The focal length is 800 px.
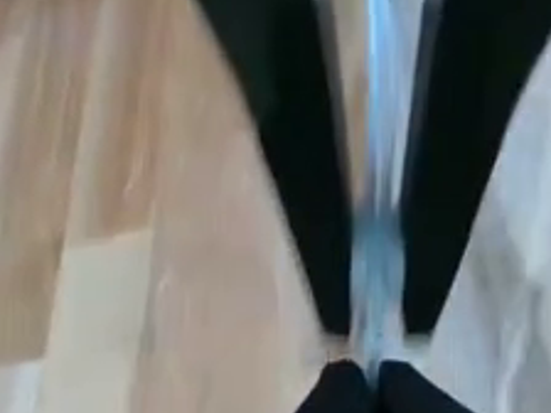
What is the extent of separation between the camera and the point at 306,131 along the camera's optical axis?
0.112m

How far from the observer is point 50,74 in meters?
0.415

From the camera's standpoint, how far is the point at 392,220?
0.387ft

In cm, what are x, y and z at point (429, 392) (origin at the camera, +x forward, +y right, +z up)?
(9.2, 1.8, -2.2)

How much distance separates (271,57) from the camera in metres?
0.108

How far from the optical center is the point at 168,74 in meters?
0.386

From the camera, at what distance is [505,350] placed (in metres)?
0.240

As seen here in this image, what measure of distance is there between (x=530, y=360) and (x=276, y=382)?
7.9cm

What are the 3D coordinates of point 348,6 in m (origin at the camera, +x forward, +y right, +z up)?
(0.384, 0.034, 0.094)

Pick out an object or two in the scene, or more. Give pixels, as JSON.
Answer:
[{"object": "clear bag", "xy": [372, 283]}]

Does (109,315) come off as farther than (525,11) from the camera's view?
Yes

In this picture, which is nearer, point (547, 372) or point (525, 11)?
point (525, 11)

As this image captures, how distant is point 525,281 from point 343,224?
0.157 m

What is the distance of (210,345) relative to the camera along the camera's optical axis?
0.887 ft

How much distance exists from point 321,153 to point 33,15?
38.9 cm

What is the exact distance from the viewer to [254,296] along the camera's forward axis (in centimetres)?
28.0

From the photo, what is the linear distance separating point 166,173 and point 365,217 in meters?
0.225
